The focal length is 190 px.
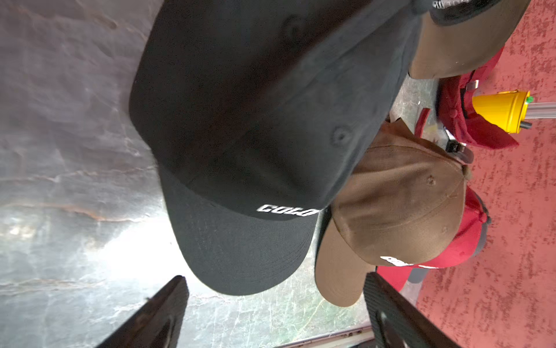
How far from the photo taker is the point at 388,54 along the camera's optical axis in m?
0.08

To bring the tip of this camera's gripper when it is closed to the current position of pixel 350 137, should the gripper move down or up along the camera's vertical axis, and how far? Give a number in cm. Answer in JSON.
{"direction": "up", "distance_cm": 6.7}

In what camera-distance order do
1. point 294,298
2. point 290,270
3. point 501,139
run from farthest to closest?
point 501,139 → point 294,298 → point 290,270

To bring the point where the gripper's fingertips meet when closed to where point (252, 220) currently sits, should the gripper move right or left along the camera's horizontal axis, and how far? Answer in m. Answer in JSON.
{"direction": "left", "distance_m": 0.021}

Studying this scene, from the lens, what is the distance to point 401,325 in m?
0.07

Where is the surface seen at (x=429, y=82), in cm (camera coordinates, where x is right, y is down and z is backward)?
(31.2, -17.2, -39.6)

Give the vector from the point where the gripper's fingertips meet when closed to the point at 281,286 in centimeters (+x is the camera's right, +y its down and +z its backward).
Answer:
(0.6, 7.7, -13.8)

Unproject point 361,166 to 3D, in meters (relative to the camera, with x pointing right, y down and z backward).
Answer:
(0.094, -0.006, -0.214)

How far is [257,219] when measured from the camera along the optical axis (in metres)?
0.18

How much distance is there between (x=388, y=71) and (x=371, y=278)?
8.6 centimetres

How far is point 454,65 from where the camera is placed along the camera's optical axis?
335mm

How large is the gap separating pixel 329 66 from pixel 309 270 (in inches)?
9.63

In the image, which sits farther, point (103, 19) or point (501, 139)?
point (501, 139)

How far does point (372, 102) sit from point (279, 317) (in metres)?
0.25

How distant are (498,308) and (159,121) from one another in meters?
0.90

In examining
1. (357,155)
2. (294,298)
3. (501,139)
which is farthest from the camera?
(501,139)

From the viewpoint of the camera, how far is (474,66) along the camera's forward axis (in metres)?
0.33

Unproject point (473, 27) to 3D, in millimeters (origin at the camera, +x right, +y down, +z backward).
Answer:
(316, -217, -311)

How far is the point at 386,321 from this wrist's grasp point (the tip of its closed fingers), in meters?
0.05

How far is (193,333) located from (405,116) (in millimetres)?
431

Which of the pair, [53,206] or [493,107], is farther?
[493,107]

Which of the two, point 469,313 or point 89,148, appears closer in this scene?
point 89,148

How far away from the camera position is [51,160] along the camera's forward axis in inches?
4.17

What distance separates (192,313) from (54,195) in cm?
13.3

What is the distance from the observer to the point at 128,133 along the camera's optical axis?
0.404 ft

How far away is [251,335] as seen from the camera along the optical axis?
21.9 centimetres

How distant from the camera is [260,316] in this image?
22.2 centimetres
